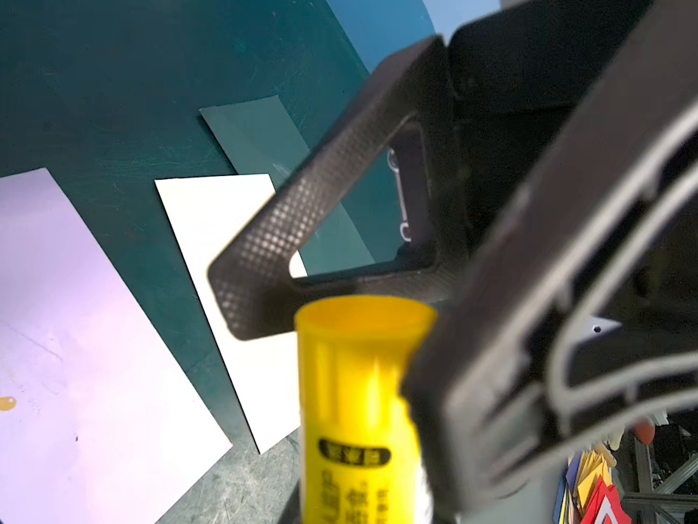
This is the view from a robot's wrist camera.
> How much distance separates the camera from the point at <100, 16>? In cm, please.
30.6 cm
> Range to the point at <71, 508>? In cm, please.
20.5 cm
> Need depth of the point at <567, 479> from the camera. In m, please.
0.582 m
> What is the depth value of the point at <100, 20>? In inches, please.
12.0 in
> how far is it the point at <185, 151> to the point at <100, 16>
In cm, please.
11.7 cm
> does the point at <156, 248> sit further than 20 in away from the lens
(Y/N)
N
